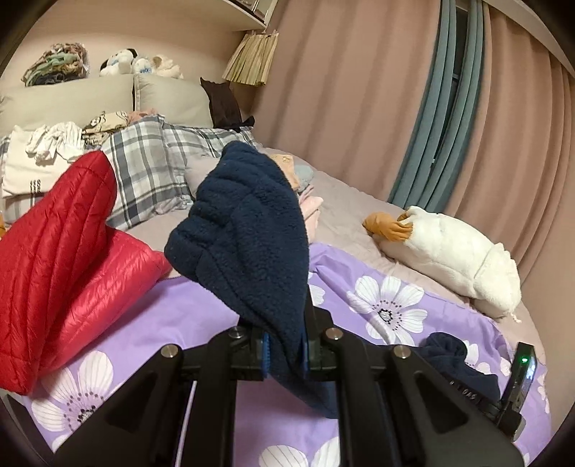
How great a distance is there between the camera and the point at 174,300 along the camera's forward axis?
1.174 ft

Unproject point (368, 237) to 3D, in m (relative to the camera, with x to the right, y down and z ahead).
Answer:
(0.250, 0.004, 0.660)

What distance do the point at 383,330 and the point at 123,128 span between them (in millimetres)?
874

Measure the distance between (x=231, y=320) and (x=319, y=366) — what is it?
1.080 ft

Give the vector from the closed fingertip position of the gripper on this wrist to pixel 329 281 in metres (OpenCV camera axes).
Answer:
(0.095, 0.072, 0.374)

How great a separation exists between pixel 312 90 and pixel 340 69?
211 mm

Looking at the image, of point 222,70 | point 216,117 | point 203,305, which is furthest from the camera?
point 222,70

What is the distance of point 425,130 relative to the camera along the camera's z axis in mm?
878

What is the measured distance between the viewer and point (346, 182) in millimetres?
1176

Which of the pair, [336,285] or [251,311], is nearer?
[251,311]

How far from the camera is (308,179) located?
586mm

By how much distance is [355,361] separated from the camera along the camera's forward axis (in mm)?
63

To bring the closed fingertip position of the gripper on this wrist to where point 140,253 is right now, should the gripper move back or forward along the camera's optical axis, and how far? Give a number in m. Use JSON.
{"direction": "forward", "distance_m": 0.153}

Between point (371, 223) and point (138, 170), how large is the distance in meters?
0.726

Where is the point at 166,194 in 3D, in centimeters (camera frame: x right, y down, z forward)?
(-36.6, -12.4, 58.0)

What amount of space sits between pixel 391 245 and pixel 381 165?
2.147ft

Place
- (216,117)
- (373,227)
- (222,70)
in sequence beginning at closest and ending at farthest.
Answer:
(373,227), (216,117), (222,70)

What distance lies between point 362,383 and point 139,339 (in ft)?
1.172

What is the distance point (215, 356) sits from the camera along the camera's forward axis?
0.214 feet

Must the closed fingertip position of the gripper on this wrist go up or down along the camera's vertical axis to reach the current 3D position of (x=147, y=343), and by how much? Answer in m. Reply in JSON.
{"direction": "down", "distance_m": 0.135}

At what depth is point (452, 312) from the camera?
414mm

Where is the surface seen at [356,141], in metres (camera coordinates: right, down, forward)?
(0.364, -0.507, 1.070)

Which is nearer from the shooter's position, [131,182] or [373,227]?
[131,182]

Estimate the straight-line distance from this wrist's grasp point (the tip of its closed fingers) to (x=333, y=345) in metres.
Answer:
0.060

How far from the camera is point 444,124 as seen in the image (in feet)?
2.745

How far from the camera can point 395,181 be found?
3.493 ft
